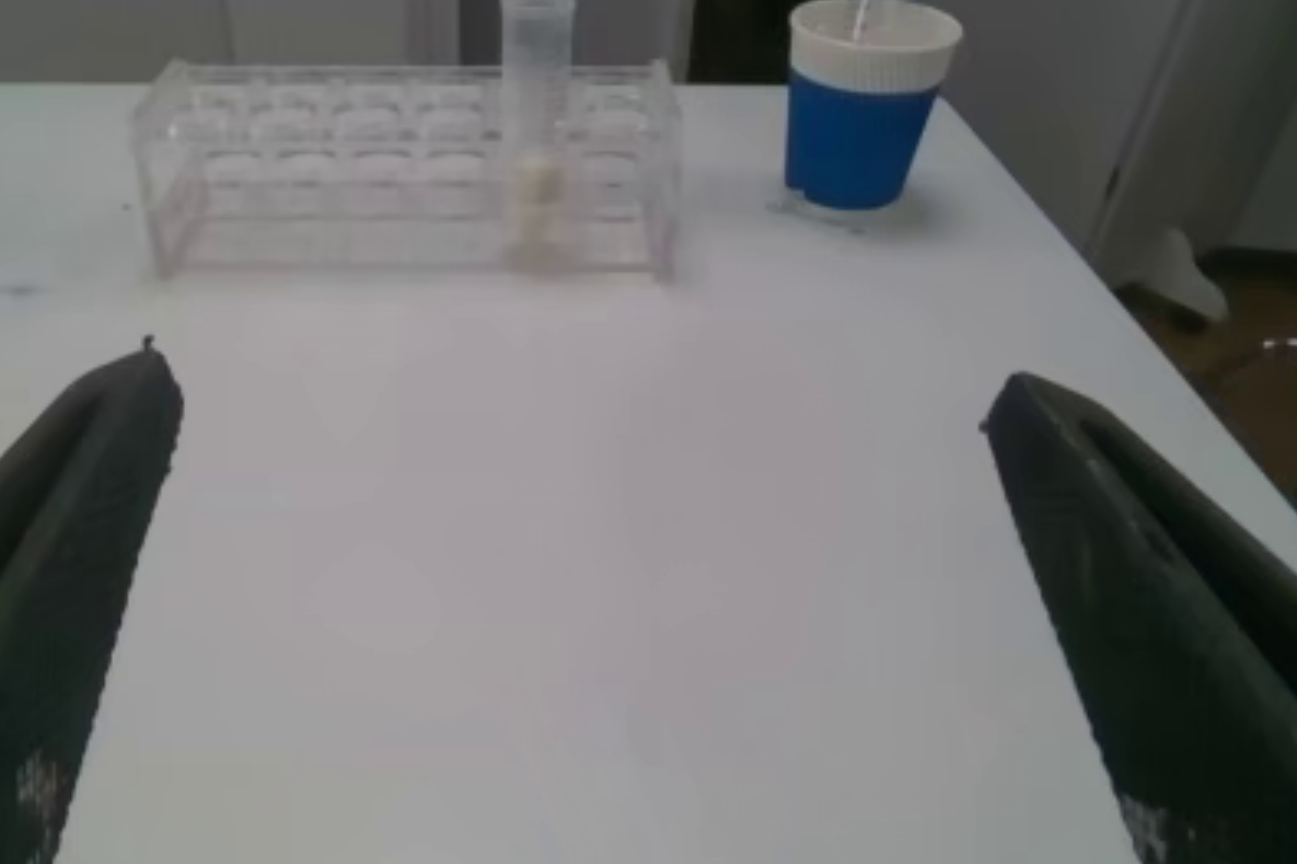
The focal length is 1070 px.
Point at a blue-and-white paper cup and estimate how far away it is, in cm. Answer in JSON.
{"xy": [865, 87], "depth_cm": 48.2}
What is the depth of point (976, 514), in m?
0.362
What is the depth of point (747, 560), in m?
0.346
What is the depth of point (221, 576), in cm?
34.1
